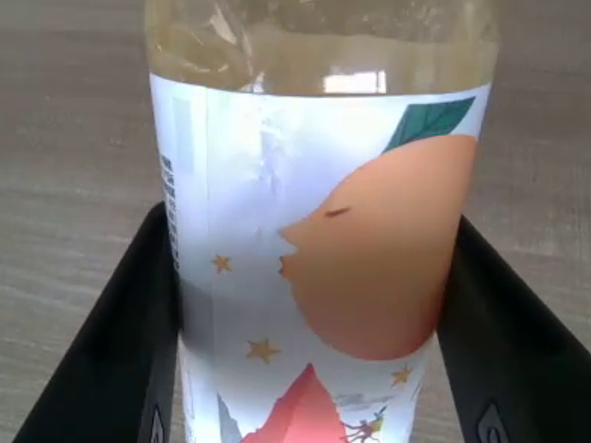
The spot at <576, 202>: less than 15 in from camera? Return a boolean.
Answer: true
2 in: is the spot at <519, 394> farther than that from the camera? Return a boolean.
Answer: true
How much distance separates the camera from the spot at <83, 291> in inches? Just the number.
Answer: 9.5
